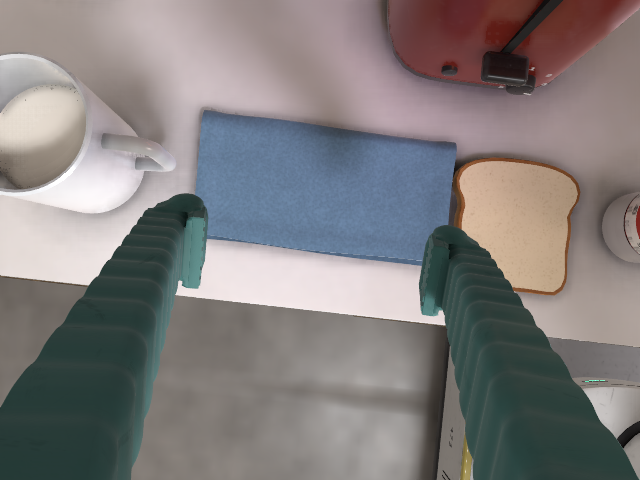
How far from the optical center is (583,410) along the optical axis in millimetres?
117

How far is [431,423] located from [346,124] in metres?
1.099

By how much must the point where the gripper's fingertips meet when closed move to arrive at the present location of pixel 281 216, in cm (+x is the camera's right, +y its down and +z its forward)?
(-3.0, -2.7, 14.6)

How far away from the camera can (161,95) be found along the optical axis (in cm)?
45.9

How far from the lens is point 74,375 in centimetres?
10.3

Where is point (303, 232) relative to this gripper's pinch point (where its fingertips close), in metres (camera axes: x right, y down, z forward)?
(-0.011, -0.013, 0.145)

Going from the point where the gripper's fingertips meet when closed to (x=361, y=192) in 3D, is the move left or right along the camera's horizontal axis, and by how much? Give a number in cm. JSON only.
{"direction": "right", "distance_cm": 3.9}

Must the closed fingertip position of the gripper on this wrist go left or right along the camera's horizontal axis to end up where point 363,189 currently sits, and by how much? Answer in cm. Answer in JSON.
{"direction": "right", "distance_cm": 4.0}

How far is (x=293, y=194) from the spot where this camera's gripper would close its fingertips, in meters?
0.155

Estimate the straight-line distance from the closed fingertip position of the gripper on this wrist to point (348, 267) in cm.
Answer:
15.8

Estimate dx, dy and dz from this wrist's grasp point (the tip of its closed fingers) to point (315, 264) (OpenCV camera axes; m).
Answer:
(-0.001, 0.015, 0.154)

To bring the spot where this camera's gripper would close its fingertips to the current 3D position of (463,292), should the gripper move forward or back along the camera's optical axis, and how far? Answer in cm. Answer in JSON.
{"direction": "back", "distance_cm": 9.5}

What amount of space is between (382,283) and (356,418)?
99.0 centimetres

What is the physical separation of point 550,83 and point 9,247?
0.497 meters

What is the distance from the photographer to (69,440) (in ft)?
0.275

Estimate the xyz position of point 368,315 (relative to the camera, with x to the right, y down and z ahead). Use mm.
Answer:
(42, 66, 456)

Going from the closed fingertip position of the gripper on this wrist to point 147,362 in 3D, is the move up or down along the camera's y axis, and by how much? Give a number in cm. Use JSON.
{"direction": "down", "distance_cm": 2.5}

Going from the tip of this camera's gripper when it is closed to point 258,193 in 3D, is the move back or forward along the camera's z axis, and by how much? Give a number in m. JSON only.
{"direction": "forward", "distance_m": 0.146}

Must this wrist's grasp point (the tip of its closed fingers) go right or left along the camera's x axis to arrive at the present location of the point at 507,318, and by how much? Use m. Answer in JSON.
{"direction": "right", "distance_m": 0.065}

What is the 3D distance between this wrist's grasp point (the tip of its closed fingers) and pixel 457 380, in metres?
0.136
